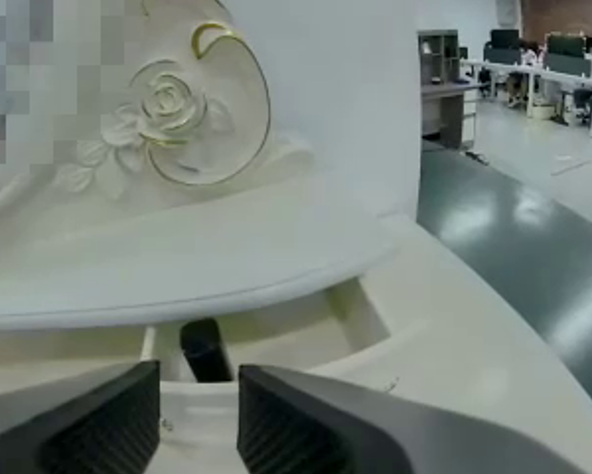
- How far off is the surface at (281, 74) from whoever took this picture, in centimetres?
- 25cm
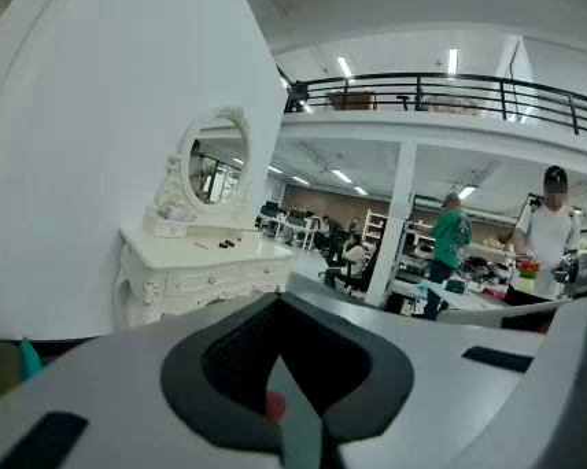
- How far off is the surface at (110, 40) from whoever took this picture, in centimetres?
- 43cm
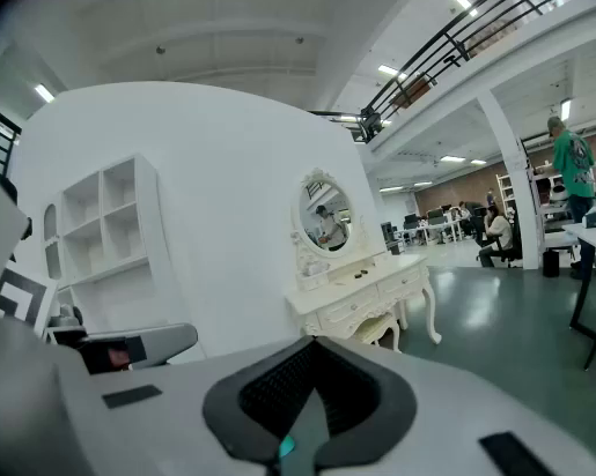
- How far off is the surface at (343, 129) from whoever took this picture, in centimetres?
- 151cm
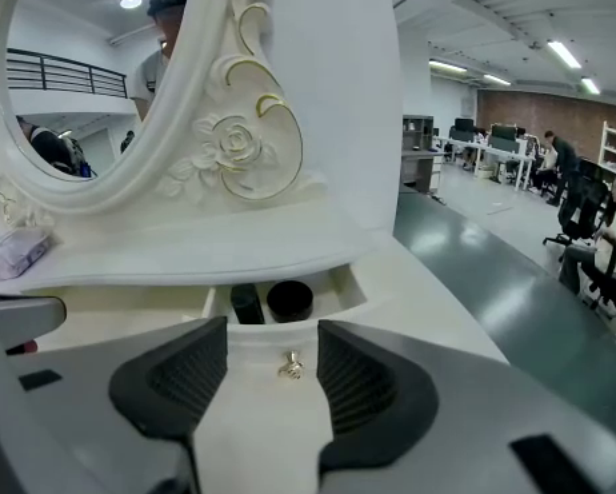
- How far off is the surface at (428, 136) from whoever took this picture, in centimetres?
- 300cm
